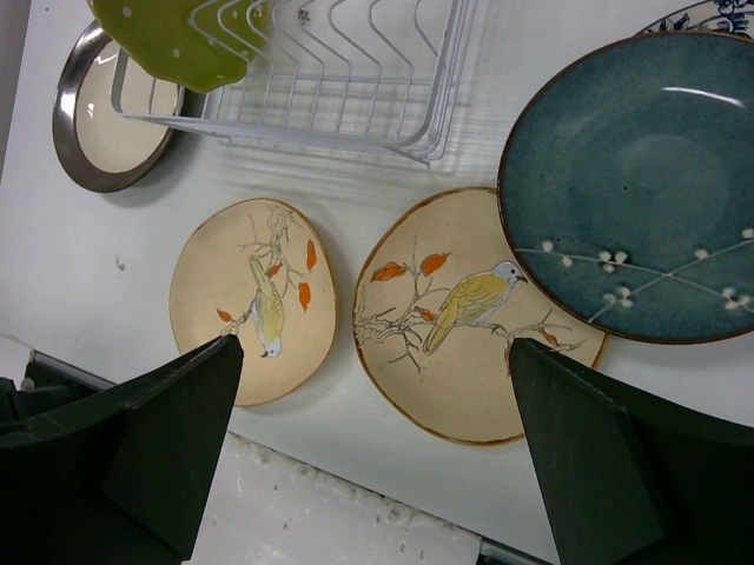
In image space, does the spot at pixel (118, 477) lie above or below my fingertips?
below
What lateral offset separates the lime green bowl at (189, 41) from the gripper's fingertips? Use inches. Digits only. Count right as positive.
-6.6
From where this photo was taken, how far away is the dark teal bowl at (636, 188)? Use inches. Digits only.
12.7
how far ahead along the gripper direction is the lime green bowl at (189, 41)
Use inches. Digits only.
13.7
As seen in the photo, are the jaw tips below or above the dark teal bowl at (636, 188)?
below
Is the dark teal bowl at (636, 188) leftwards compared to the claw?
nope
